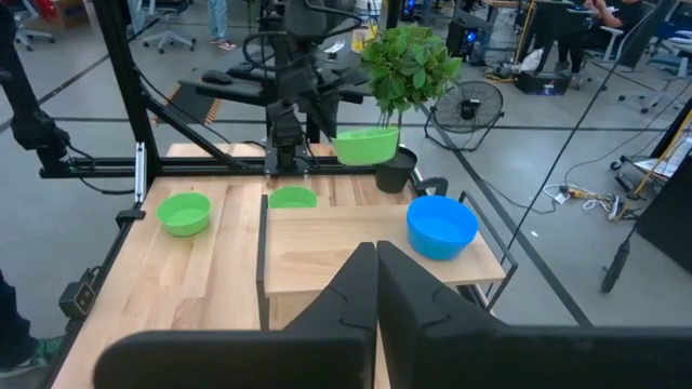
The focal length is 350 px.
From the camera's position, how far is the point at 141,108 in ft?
2.74

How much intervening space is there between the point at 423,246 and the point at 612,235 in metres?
2.27

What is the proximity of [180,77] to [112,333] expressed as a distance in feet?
11.65

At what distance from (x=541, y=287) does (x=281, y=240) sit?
1.72 m

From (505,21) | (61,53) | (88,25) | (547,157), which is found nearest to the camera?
(547,157)

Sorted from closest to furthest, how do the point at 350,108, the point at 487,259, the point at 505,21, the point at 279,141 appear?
the point at 487,259 < the point at 279,141 < the point at 350,108 < the point at 505,21

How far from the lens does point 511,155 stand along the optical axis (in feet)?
9.57

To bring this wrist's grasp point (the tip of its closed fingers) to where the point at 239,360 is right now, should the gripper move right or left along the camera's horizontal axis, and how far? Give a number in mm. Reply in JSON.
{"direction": "left", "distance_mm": 21}

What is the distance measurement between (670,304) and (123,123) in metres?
3.76

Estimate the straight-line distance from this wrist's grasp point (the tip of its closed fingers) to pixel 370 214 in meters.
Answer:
0.57

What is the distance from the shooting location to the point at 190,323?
0.62m

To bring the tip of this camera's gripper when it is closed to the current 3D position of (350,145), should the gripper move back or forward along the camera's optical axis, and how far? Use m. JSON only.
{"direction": "forward", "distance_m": 0.461}

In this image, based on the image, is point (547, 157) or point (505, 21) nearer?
point (547, 157)

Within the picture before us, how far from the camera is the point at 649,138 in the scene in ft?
11.08

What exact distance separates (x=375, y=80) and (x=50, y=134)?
2.610ft

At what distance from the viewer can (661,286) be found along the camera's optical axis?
188.7 centimetres

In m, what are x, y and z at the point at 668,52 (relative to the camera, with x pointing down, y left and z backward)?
(-1.703, -3.853, -4.112)

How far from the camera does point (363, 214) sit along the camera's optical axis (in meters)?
0.68

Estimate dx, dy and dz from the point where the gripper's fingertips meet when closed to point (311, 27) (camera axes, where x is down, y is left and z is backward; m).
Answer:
(-0.276, 0.058, -0.423)

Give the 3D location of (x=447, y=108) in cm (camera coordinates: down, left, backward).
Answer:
(-71.4, -84.7, -284.6)

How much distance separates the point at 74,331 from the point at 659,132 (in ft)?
15.37

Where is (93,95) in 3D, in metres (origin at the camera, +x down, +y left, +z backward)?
(-0.907, 2.242, -3.121)

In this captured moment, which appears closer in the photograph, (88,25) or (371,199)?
(371,199)

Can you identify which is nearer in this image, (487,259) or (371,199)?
(487,259)

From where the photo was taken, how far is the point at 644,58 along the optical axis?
182.18 inches

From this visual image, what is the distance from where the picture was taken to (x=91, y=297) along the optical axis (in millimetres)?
626

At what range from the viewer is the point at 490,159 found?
111.18 inches
